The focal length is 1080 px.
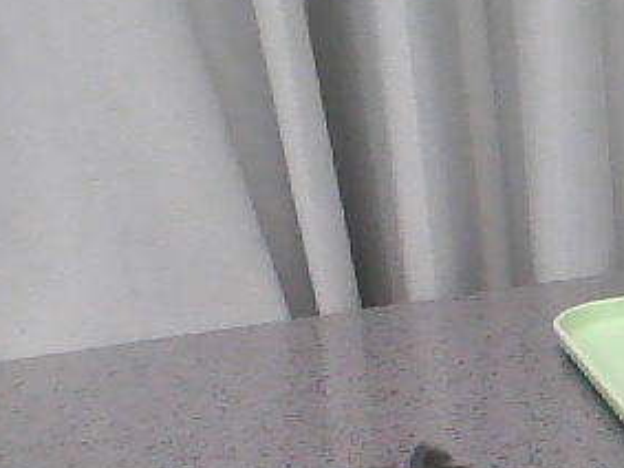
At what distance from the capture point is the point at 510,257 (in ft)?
2.263

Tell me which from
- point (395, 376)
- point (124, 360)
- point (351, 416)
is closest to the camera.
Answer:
point (351, 416)

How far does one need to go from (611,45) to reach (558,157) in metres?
0.076

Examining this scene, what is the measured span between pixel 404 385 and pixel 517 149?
21.4 centimetres

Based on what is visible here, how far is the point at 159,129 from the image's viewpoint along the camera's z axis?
25.21 inches

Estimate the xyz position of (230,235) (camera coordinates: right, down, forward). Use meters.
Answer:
(-0.049, 0.001, 0.654)

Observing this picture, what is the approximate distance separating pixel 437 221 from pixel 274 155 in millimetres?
107

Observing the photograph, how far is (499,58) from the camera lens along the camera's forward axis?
0.661 meters

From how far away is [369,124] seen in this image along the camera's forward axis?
2.169ft

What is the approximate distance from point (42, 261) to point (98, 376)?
9.0 cm

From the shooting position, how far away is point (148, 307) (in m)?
0.665

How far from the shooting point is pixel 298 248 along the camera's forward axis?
2.206 ft

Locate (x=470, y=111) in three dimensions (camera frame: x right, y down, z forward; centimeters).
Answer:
(9.9, -7.6, 67.1)

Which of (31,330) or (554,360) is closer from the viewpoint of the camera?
(554,360)

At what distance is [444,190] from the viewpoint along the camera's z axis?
0.663 metres

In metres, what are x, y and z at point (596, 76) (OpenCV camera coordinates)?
(0.172, -0.096, 0.650)

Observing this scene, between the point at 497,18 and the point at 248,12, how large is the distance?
149mm

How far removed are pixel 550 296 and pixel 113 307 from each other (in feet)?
0.863

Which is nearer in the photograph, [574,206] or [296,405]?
[296,405]

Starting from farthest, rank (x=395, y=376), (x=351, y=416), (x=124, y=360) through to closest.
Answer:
1. (x=124, y=360)
2. (x=395, y=376)
3. (x=351, y=416)

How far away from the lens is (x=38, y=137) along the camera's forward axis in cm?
64.3

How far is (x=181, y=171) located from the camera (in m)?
0.646

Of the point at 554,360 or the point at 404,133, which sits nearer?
the point at 554,360
